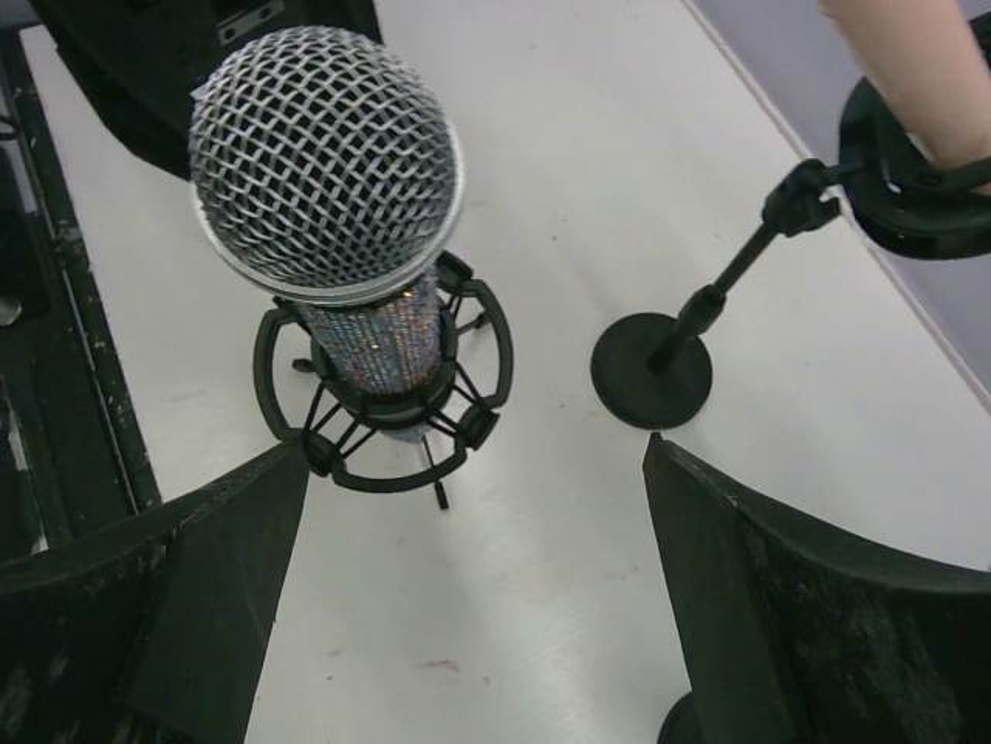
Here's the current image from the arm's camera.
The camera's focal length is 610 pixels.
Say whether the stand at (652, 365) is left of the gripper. No.
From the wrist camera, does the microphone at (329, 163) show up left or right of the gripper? Left.
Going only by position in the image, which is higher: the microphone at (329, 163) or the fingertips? The microphone at (329, 163).
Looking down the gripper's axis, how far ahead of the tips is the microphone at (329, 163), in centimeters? 1.3cm.
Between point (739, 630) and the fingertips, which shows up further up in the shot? The fingertips.
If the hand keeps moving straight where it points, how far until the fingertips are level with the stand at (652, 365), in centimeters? 27.0cm.
